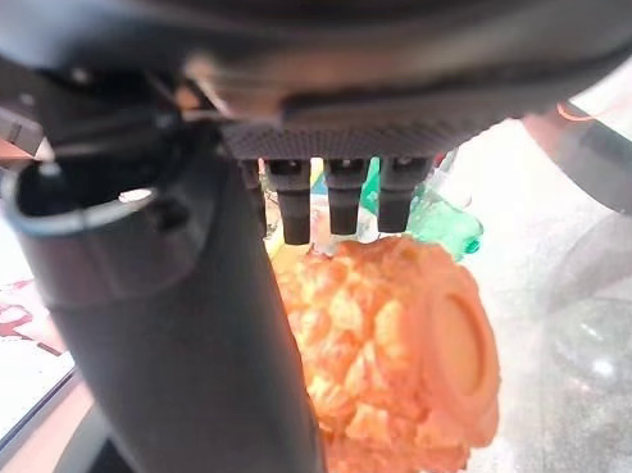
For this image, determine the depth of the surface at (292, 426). Estimated at 68 mm.
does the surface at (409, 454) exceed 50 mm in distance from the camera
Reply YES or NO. YES
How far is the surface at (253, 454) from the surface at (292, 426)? Looks like 9 mm.
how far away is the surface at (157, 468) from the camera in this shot I'd say 61 mm.
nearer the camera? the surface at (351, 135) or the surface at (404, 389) The closer one is the surface at (351, 135).
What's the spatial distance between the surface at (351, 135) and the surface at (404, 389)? Around 57 mm.
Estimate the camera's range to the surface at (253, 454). It's 66 mm away.
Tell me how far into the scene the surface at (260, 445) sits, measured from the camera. 65 mm or so.
